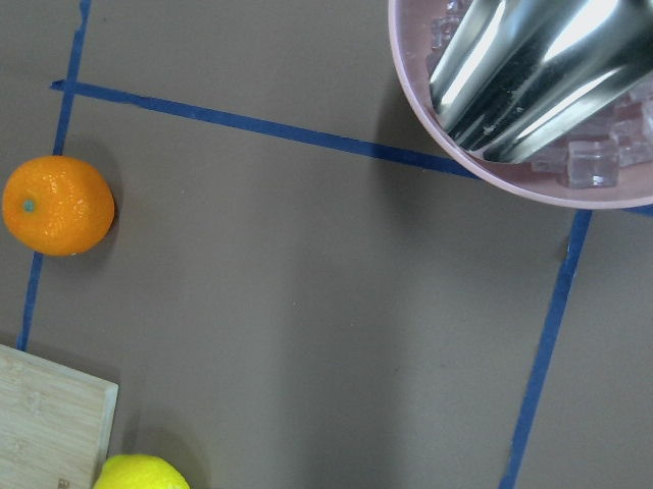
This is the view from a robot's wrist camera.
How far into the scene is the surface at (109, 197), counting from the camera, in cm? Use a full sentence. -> Relative to the camera, the surface at (109, 197) sits at a depth of 36.9cm.
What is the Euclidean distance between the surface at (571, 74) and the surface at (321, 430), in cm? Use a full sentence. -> The surface at (321, 430) lies at a distance from the surface at (571, 74) of about 29.0cm.
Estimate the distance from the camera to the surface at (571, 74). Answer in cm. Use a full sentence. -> In camera coordinates, the surface at (571, 74) has a depth of 24.5cm.
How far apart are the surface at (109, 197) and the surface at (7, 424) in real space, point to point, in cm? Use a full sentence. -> As the crow flies, the surface at (109, 197) to the surface at (7, 424) is 22.1cm.
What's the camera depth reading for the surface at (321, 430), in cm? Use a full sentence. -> The camera sees the surface at (321, 430) at a depth of 36.1cm.
